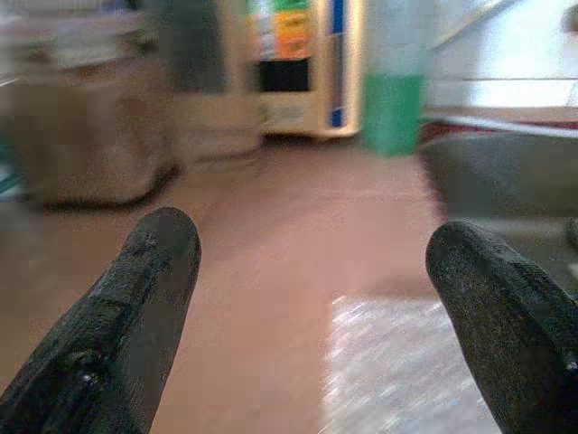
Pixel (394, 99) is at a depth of thirty-five centimetres.
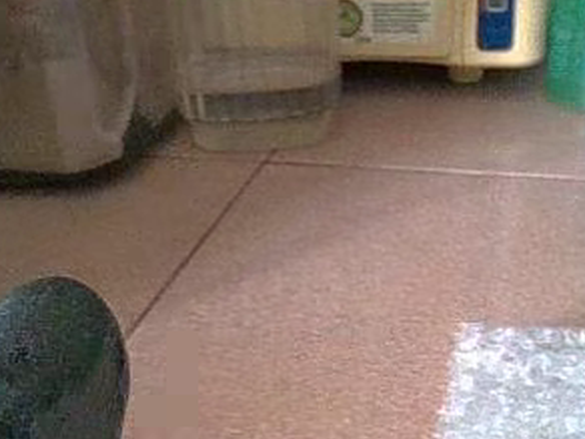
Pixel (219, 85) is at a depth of forty-one centimetres.
